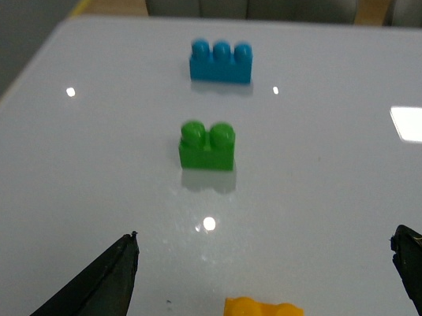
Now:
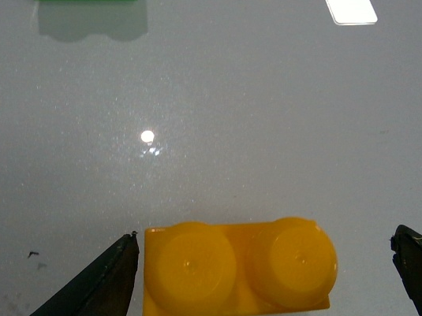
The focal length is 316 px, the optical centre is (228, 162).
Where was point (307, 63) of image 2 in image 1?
[324, 216]
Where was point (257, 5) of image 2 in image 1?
[299, 176]
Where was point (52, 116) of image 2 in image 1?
[183, 231]
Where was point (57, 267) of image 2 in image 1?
[178, 311]
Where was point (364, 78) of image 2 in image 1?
[359, 229]
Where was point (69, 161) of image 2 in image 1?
[188, 257]
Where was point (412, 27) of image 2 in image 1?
[399, 197]
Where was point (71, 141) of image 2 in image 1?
[190, 246]
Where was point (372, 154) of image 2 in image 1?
[356, 279]
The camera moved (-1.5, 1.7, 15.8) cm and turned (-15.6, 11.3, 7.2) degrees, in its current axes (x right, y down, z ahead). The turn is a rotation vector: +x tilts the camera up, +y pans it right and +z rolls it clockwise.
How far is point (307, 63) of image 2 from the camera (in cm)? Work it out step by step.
Match in image 1: (324, 216)
Lens distortion: small
Corrected for the turn = (324, 216) rotated by (15.6, -11.3, -7.2) degrees = (259, 121)
Parallax in y = 121 - 63 = 58 px
Pixels from centre = 121 - 162 = -41 px
Depth = (focal length * move down - pixels from centre * move ahead) / parallax = (316 * 1.7 - (-41) * 15.8) / 58 = (537.2 - (-647.8)) / 58 = 1185 / 58 = 20.4 cm
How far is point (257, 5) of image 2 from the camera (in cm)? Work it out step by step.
Match in image 1: (299, 176)
Lens distortion: small
Corrected for the turn = (299, 176) rotated by (15.6, -11.3, -7.2) degrees = (232, 84)
Parallax in y = 84 - 5 = 79 px
Pixels from centre = 84 - 162 = -78 px
Depth = (focal length * move down - pixels from centre * move ahead) / parallax = (316 * 1.7 - (-78) * 15.8) / 79 = (537.2 - (-1232.4)) / 79 = 1769.6 / 79 = 22.4 cm
